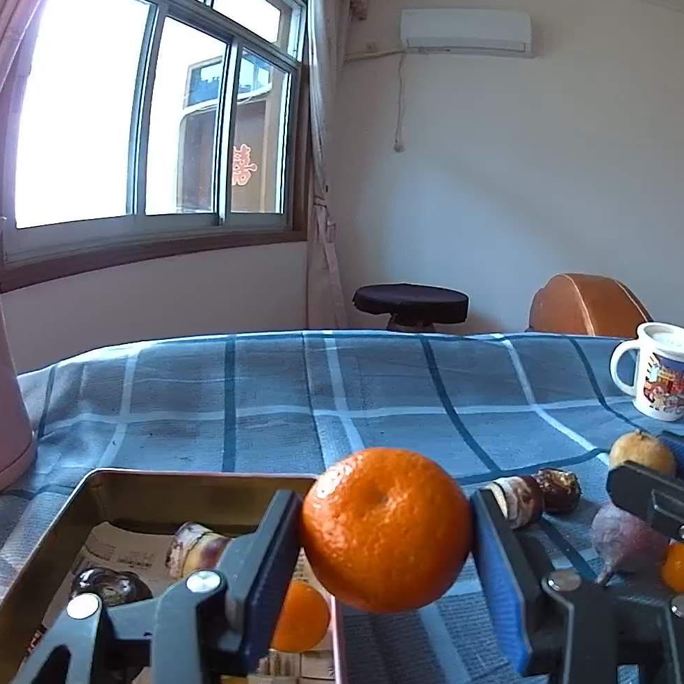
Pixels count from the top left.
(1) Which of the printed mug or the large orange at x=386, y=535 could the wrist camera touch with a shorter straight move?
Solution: the large orange
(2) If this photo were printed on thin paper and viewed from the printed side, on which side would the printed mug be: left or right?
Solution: right
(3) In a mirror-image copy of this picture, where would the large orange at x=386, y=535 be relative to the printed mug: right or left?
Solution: right
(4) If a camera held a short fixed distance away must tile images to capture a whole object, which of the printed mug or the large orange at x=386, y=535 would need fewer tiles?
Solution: the large orange
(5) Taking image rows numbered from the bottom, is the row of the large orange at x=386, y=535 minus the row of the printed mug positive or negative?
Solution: negative
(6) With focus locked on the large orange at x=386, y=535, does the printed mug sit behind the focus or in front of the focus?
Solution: behind the focus
